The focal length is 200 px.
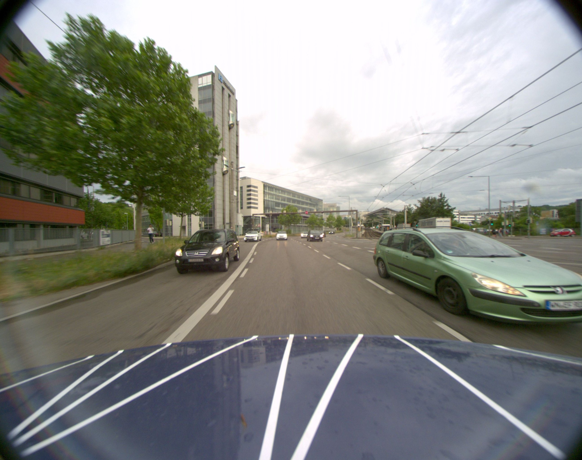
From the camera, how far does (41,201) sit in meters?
21.9

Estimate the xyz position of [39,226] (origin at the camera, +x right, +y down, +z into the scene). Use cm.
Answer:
(-2715, -64, 2195)

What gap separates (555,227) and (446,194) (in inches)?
881

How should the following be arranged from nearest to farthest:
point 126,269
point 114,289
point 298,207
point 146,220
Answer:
1. point 114,289
2. point 126,269
3. point 298,207
4. point 146,220

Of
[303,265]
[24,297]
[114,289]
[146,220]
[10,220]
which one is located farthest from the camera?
[146,220]

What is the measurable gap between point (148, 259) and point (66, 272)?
2.25 m

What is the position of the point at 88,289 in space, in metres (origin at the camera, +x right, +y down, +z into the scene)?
(-6.08, 1.71, 6.10)

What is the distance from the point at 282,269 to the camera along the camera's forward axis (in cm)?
865

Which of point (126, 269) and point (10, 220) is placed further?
point (10, 220)

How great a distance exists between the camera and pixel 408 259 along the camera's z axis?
4764 millimetres

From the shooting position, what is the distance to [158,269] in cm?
899

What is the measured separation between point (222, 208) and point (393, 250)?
52.2 m

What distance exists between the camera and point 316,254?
43.6ft

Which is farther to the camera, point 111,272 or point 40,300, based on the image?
point 111,272

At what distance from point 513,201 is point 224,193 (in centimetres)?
6972

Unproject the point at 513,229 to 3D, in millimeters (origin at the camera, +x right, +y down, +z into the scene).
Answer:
(50128, -610, 46269)

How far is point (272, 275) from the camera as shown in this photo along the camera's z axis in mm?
7539

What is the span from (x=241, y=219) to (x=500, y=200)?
66811 millimetres

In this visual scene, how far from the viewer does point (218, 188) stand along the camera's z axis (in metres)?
51.8

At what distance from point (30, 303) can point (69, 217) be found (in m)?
30.4

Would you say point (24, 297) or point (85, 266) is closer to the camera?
point (24, 297)

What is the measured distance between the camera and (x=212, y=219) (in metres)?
52.7

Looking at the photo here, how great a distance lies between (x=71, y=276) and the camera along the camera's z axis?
5.86 metres
